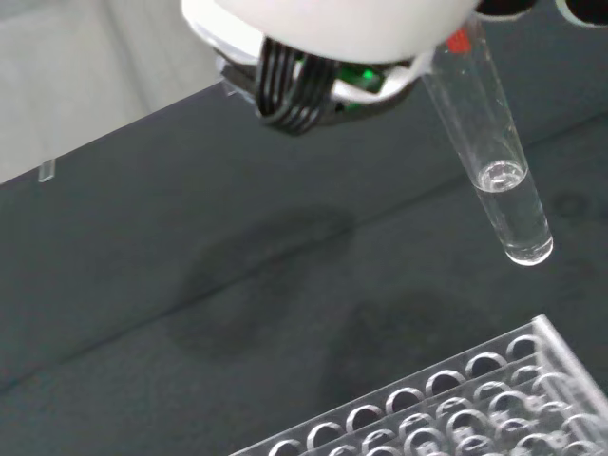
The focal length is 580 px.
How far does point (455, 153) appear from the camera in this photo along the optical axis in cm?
52.1

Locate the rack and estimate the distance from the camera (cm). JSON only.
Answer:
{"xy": [446, 408], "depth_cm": 36.7}

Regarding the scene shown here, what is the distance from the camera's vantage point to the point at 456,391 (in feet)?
1.22

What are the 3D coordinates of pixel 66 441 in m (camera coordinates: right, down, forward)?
(-0.186, 0.165, 0.453)

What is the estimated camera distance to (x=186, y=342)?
1.568ft

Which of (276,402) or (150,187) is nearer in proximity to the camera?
(276,402)

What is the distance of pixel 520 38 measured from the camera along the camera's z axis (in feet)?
1.96

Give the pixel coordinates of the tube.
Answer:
(493,161)

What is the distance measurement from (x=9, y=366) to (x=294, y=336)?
272 millimetres

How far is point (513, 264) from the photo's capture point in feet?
1.41

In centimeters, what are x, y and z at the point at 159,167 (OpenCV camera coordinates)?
(-16.5, -6.9, 65.1)

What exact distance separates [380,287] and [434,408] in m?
0.11

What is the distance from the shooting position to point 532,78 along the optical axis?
55.3cm

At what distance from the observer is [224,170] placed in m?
0.61

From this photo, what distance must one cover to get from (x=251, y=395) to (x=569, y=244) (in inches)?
10.10

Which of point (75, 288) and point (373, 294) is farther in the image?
point (75, 288)

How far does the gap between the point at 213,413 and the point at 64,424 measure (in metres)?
0.13

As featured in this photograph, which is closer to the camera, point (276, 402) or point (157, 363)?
point (276, 402)

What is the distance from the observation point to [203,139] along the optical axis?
659 mm
